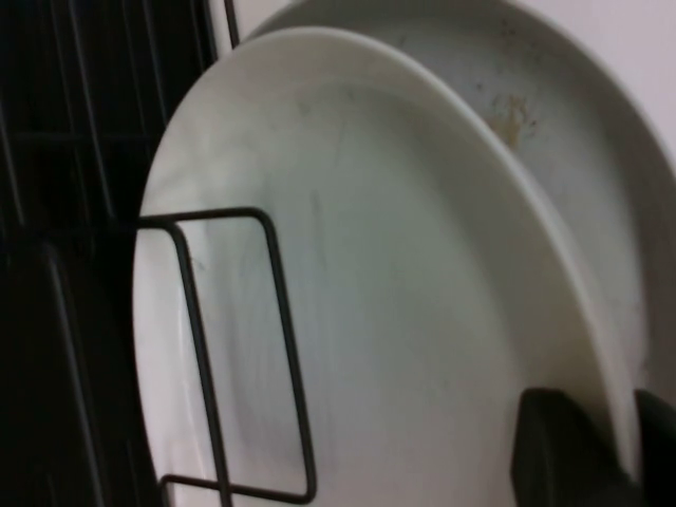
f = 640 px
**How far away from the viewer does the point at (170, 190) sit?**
approx. 21.2 cm

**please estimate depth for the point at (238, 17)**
approx. 26.9 cm

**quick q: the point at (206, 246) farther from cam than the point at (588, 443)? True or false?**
true

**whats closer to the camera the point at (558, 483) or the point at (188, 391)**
the point at (558, 483)

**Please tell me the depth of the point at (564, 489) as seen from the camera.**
approx. 8.2 cm

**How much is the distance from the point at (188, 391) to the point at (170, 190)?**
approx. 7.3 cm

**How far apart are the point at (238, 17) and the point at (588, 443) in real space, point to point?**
approx. 23.1 cm

